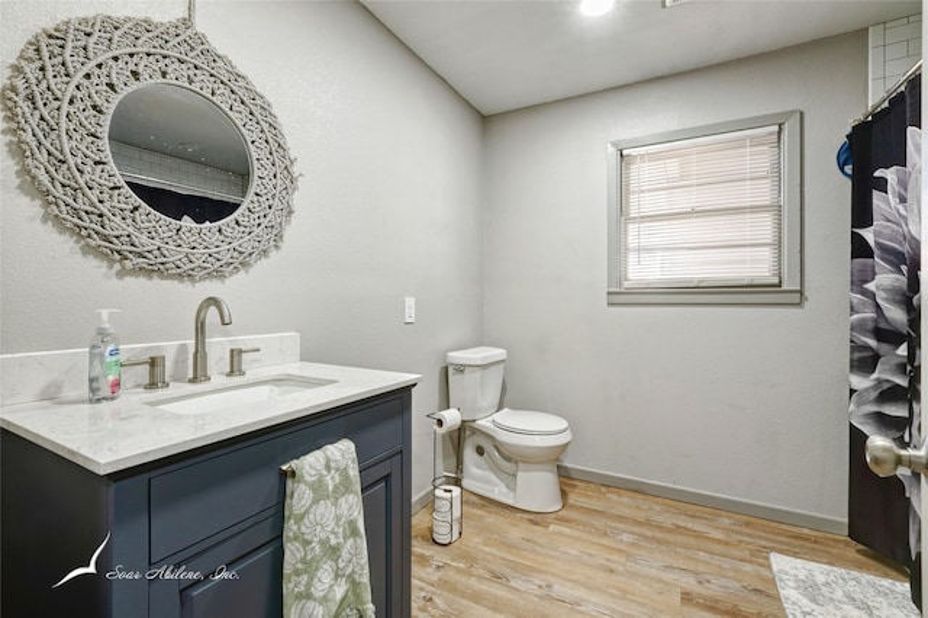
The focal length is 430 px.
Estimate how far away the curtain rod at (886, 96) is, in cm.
155.9
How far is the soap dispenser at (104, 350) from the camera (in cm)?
95.1
